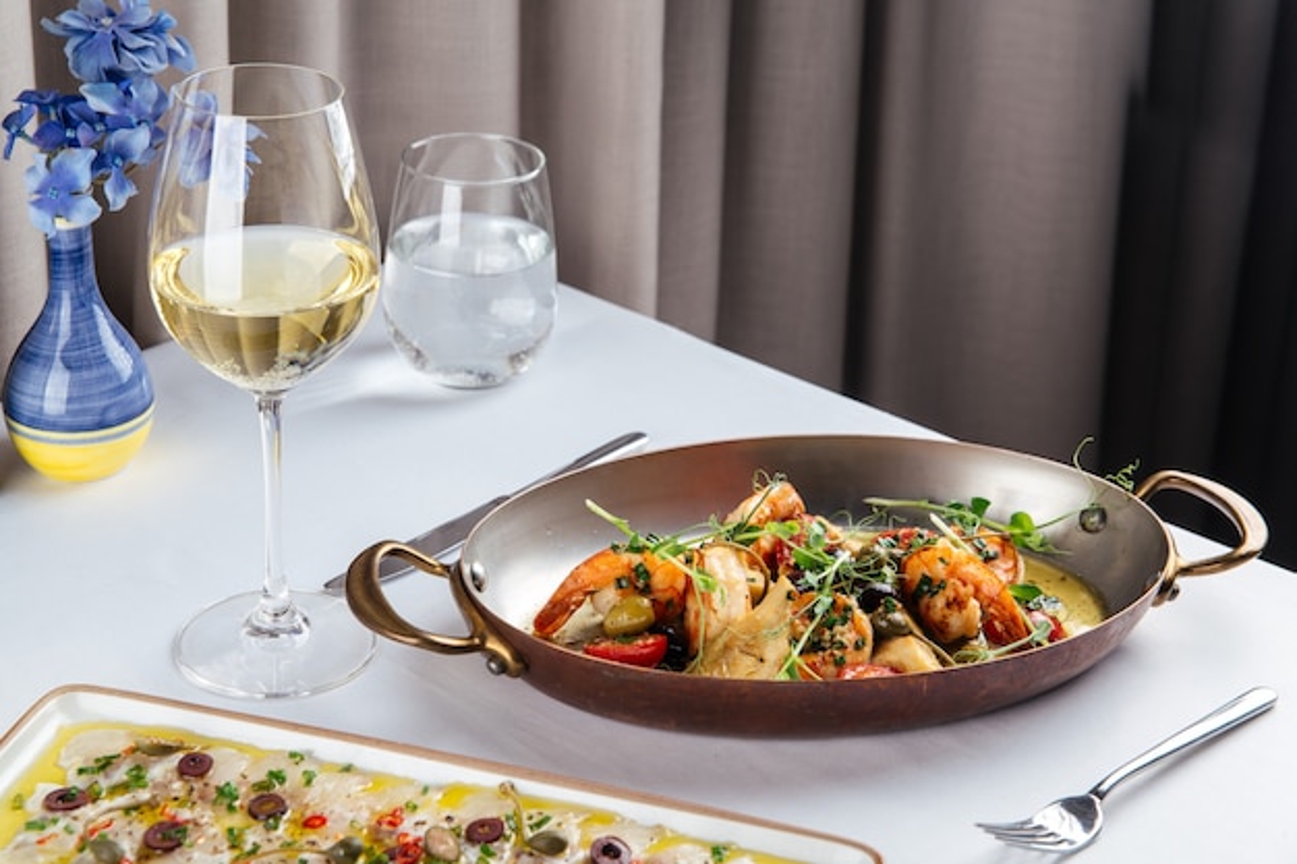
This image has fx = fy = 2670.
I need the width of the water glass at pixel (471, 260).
73 millimeters
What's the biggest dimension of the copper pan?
333 millimeters
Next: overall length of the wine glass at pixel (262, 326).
208 millimeters
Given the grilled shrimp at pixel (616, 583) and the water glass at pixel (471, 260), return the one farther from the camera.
The water glass
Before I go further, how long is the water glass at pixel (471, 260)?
109 millimeters
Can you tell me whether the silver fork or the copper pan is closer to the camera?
The silver fork
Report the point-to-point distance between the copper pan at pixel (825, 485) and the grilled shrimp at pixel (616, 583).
131 millimeters
